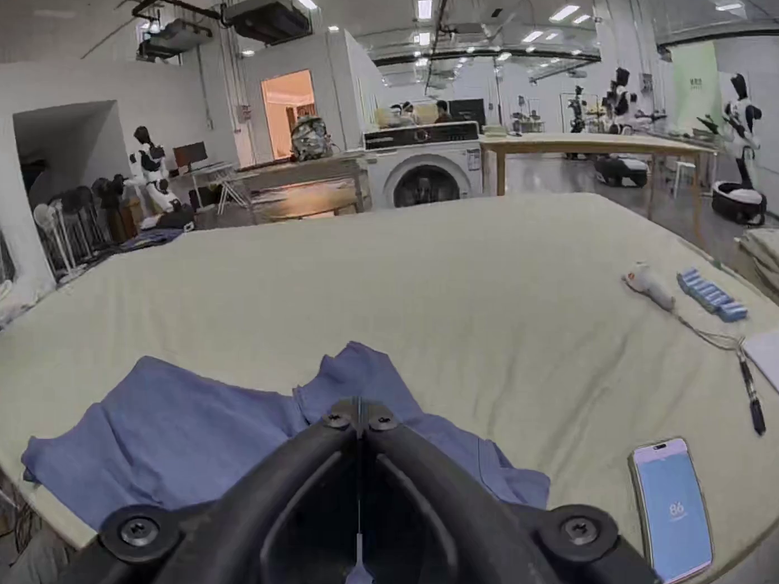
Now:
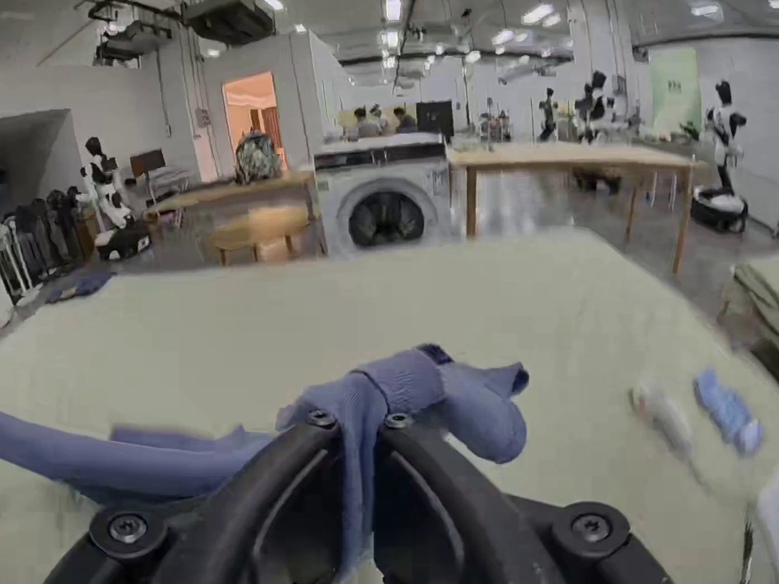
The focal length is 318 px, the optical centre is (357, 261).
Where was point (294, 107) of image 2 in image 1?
[331, 104]
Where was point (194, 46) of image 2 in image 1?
[234, 45]
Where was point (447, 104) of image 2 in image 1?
[479, 102]
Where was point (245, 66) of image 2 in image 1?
[283, 64]
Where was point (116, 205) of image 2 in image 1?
[163, 190]
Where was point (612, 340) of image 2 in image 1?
[609, 248]
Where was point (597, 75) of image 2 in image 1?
[620, 72]
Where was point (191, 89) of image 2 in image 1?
[232, 86]
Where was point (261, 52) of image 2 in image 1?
[298, 51]
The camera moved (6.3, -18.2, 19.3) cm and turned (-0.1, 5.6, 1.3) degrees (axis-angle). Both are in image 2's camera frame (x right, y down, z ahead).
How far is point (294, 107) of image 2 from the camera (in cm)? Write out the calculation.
Same point in image 1: (331, 104)
Lens distortion: too large to triangulate
Depth by eye ≈ 571.1 cm
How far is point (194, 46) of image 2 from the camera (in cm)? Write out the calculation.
Same point in image 1: (234, 45)
Lens distortion: too large to triangulate
Depth by eye ≈ 491.9 cm
